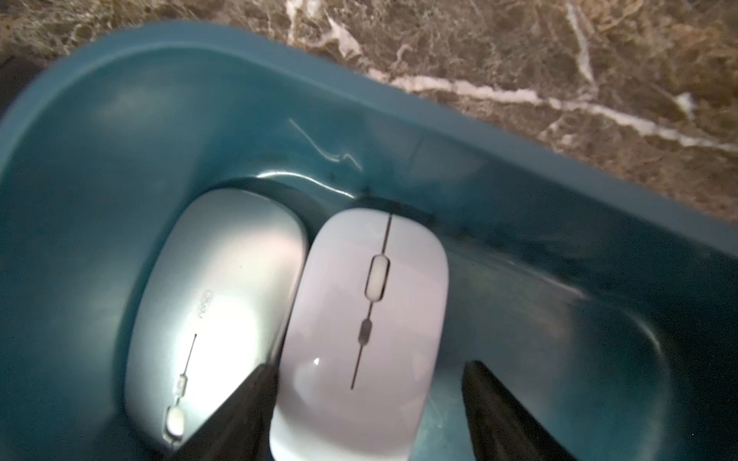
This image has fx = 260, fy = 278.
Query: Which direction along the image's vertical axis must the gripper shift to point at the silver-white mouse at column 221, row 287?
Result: Looks like up.
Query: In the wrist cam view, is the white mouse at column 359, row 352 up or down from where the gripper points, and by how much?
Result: Offset is 1.1cm up.
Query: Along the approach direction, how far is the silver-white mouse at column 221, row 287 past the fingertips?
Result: About 1.6cm.
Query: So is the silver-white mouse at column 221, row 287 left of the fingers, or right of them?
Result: Easy: left.
